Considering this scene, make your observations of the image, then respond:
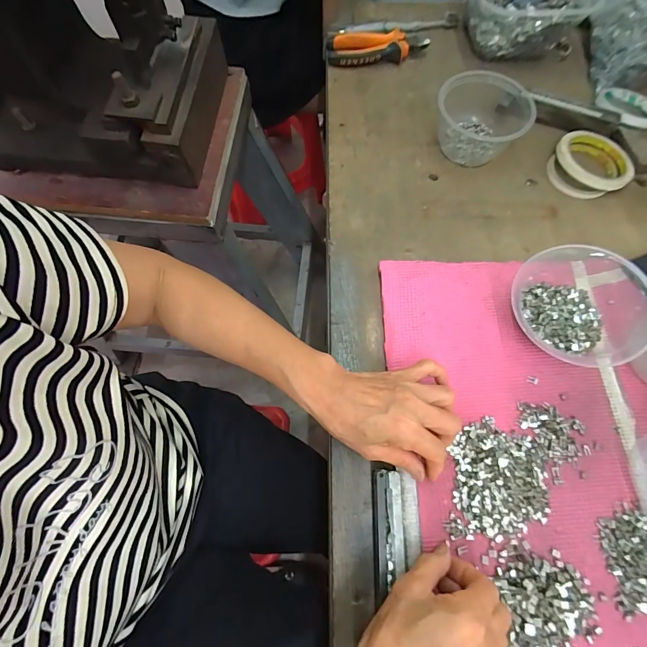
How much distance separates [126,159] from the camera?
46.5 centimetres

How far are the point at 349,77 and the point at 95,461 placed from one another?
578 mm

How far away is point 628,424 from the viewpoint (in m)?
0.351

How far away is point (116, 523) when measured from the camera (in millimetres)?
279

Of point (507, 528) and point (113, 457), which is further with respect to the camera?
point (507, 528)

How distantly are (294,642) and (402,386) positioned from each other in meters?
0.326

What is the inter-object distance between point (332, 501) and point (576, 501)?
0.225m

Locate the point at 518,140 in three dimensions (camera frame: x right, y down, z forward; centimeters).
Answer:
(26.5, -24.9, 48.4)

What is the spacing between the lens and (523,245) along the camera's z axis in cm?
43.9

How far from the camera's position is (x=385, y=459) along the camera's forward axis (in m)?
0.311

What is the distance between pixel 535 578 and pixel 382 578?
12.9cm

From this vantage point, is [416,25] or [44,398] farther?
[416,25]

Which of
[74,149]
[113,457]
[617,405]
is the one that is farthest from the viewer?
[74,149]

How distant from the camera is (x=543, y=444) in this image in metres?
0.341

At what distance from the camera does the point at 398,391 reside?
300mm

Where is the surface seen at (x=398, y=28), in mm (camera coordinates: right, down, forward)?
(113, -444, 536)

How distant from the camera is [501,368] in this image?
37.2 cm

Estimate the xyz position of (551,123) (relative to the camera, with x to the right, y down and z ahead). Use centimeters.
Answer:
(31.6, -27.7, 49.3)

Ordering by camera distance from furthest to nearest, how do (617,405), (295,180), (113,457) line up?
(295,180) > (617,405) > (113,457)

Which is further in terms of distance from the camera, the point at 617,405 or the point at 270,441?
the point at 270,441

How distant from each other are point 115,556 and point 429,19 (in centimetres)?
79.9

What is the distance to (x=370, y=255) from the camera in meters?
0.431

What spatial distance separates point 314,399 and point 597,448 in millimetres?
280
